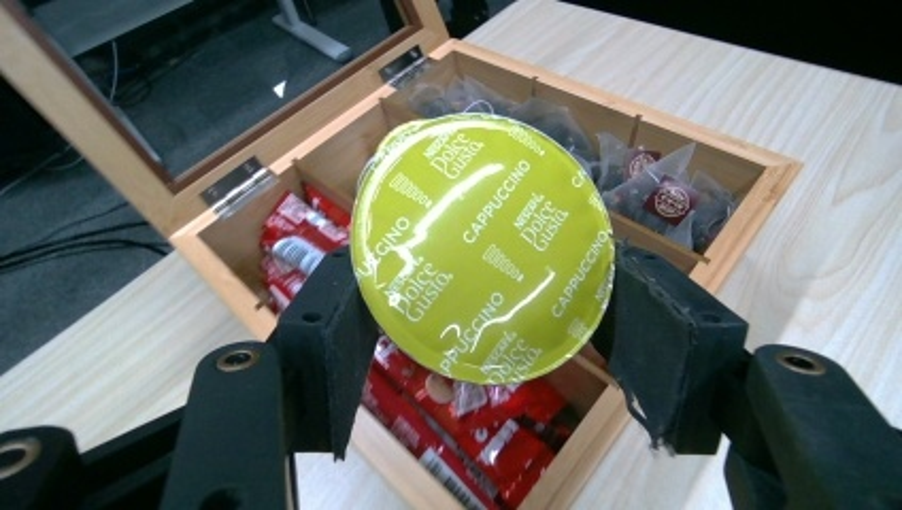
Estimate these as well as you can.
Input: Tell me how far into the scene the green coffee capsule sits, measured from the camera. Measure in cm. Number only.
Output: 8.3
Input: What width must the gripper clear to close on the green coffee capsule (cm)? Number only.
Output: 5.0
